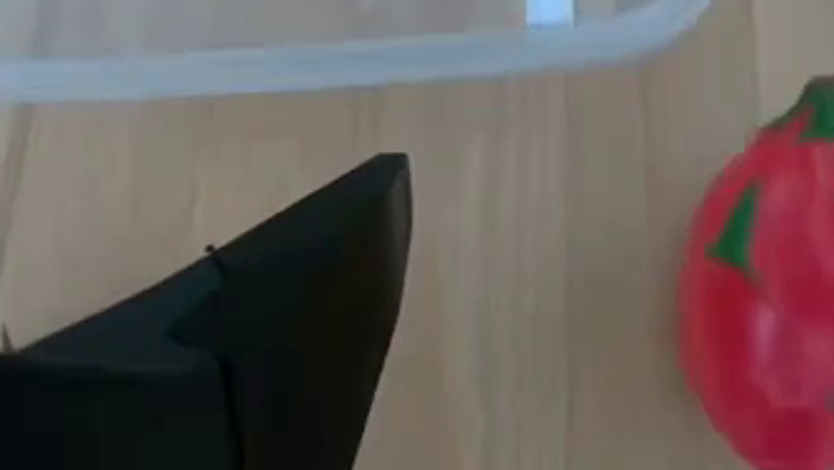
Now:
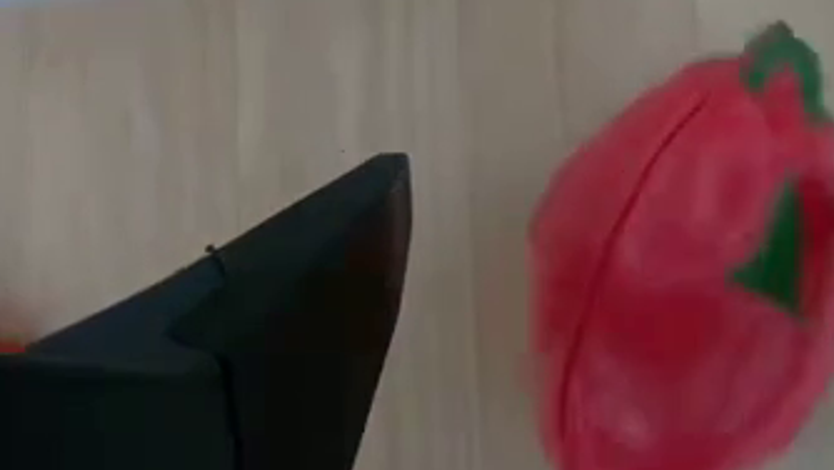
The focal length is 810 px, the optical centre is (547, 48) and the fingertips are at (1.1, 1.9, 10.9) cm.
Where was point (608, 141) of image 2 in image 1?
[689, 225]
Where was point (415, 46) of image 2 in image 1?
[531, 154]
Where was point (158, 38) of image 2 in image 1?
[315, 137]
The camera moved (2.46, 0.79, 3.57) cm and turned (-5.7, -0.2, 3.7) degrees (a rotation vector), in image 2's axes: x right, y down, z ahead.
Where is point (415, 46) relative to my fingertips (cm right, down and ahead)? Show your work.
Match in image 1: (531, 154)
Lens distortion: small
With the camera's turn undone = (531, 154) rotated by (5.7, 0.2, -3.7) degrees = (538, 74)
Disparity in x = 538 - 415 = 123 px
Pixels from centre = 538 - 547 = -9 px
Depth = (focal length * move right - pixels from centre * move ahead) / disparity = (810 * 2.46 - (-9) * 3.57) / 123 = (1992.6 - (-32.13)) / 123 = 2024.73 / 123 = 16.5 cm
Right of the camera = (x - centre x) * depth / focal length = (415 - 547) * 16.5 / 810 = -2.7 cm
Down from the camera = (y - centre y) * depth / focal length = (46 - 48) * 16.5 / 810 = 0.0 cm
Offset = (right, down, depth) - fingertips = (-2.7, 0.0, 16.5) - (1.1, 1.9, 10.9) = (-3.8, -1.9, 5.6) cm
Would the fingertips close on that exact spot? no
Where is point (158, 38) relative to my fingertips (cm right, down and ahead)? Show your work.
Match in image 1: (315, 137)
Lens distortion: small
With the camera's turn undone = (315, 137) rotated by (5.7, 0.2, -3.7) degrees = (323, 71)
Disparity in x = 323 - 158 = 165 px
Pixels from centre = 323 - 547 = -224 px
Depth = (focal length * move right - pixels from centre * move ahead) / disparity = (810 * 2.46 - (-224) * 3.57) / 165 = (1992.6 - (-799.68)) / 165 = 2792.28 / 165 = 16.9 cm
Right of the camera = (x - centre x) * depth / focal length = (158 - 547) * 16.9 / 810 = -8.1 cm
Down from the camera = (y - centre y) * depth / focal length = (38 - 48) * 16.9 / 810 = -0.2 cm
Offset = (right, down, depth) - fingertips = (-8.1, -0.2, 16.9) - (1.1, 1.9, 10.9) = (-9.2, -2.1, 6.0) cm
Would the fingertips close on that exact spot? no
